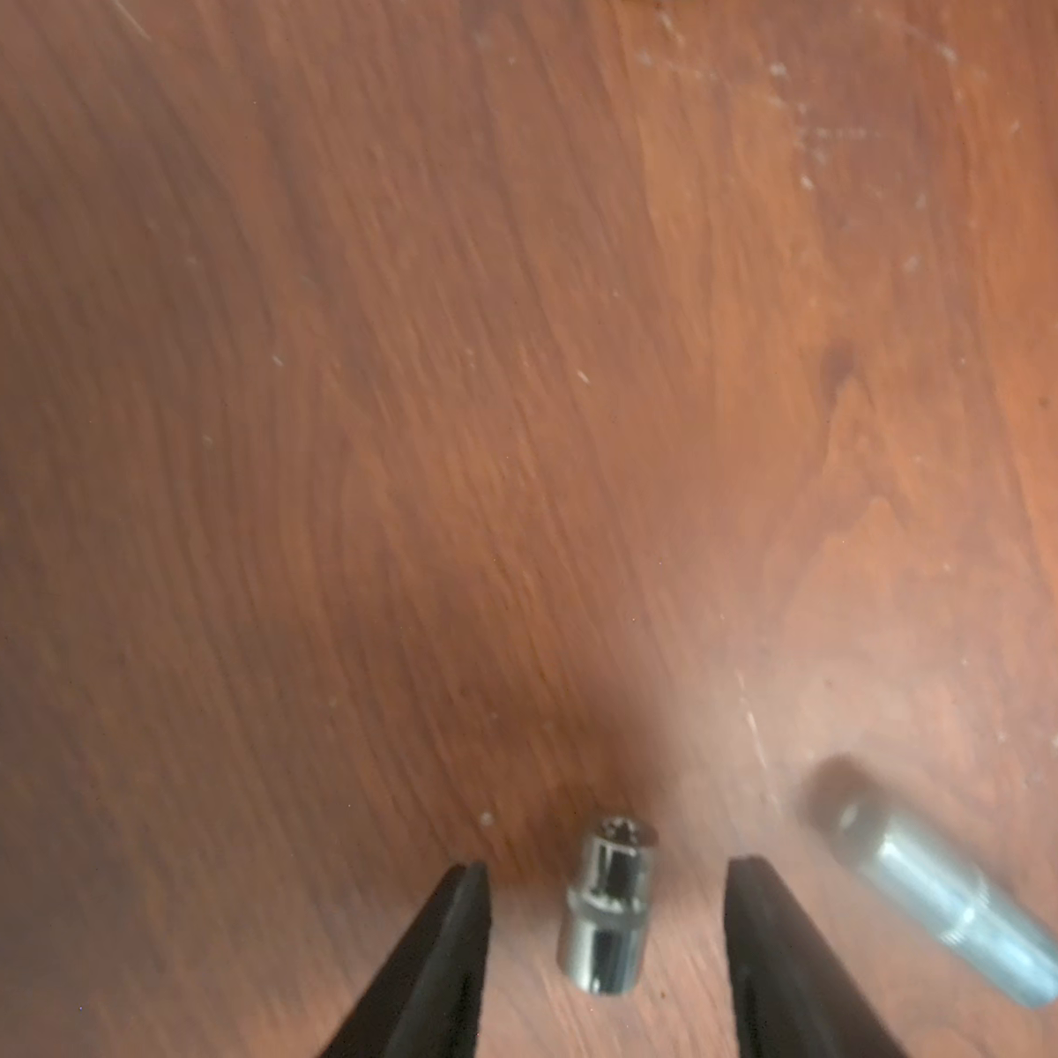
**Please work out how wide the small socket at (604, 927) is. I need it in cm. Use a full sentence.**
The estimated width of the small socket at (604, 927) is 1.6 centimeters.

**Could you estimate how far the small socket at (604, 927) is from the camera in cm? Use a full sentence.**
The distance from the camera to the small socket at (604, 927) is 11.1 centimeters.

